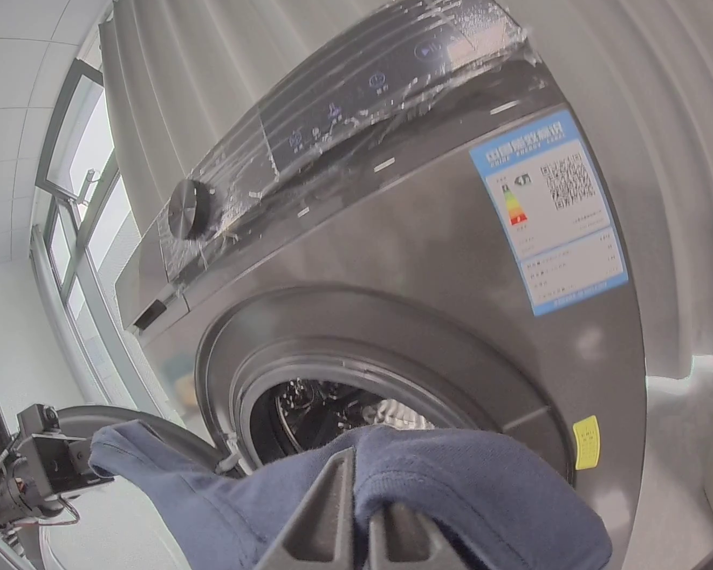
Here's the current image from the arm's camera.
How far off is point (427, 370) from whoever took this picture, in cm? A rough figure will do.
21cm
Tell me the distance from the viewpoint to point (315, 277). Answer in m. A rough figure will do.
0.21m
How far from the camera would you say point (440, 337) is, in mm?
195mm
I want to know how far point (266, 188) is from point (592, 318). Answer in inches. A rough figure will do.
10in
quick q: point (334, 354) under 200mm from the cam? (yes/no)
No
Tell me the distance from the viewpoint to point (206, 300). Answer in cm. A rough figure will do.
27cm
